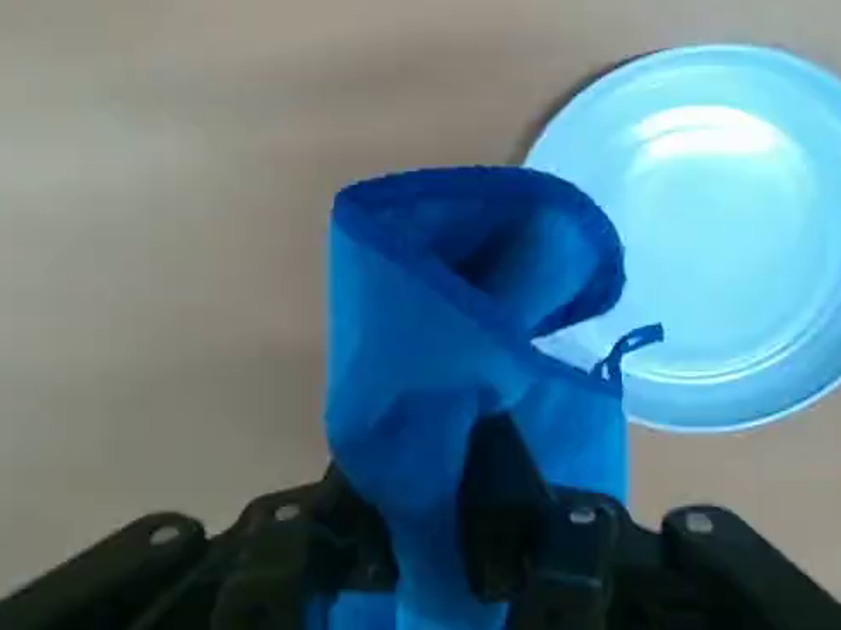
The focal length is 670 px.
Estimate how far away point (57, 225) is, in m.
0.383
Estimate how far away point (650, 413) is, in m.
0.354
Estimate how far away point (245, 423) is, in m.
0.401
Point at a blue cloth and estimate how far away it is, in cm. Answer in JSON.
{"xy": [427, 288], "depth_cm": 12.8}
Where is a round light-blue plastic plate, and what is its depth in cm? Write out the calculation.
Position in the image: (754, 185)
Opposite edges: (708, 47), (747, 425)
Apparent size = sqrt((747 - 708)^2 + (425 - 47)^2) = 380 px
Physical size: about 19.5 cm
Distance = focal length * physical size / apparent size = 670 * 19.5 / 380 = 34.4 cm
